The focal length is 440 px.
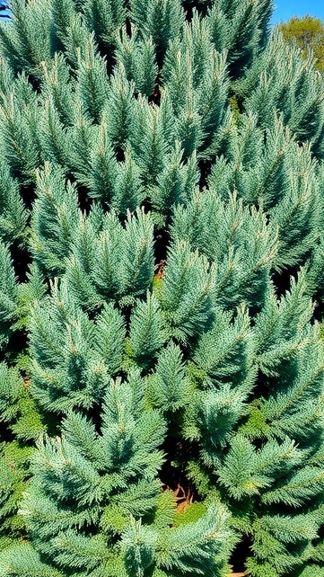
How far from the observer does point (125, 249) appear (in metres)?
2.78

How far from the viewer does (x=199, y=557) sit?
8.96ft

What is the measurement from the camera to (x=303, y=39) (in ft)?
118

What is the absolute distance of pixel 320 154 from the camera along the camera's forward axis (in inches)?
166

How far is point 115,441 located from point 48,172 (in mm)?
1732

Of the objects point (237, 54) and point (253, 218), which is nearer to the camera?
point (253, 218)

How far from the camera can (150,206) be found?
3.34 meters

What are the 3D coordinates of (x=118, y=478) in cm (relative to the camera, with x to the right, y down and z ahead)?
(-26, 112, 266)

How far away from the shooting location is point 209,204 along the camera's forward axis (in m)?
3.02

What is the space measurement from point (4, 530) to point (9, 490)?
43cm

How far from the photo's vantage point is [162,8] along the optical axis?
10.8ft

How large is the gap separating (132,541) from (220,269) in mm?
1670

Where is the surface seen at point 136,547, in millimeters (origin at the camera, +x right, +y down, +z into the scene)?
(-143, 1435, 2519)

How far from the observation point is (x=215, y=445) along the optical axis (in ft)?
9.67

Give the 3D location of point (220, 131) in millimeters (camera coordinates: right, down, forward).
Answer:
(443, -1200, 3340)

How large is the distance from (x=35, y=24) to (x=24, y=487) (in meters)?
3.49

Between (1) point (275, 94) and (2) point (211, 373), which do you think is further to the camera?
(1) point (275, 94)

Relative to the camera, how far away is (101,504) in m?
2.78

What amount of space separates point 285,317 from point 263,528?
1.51 meters

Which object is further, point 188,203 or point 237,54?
point 237,54

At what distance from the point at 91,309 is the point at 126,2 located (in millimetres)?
2603
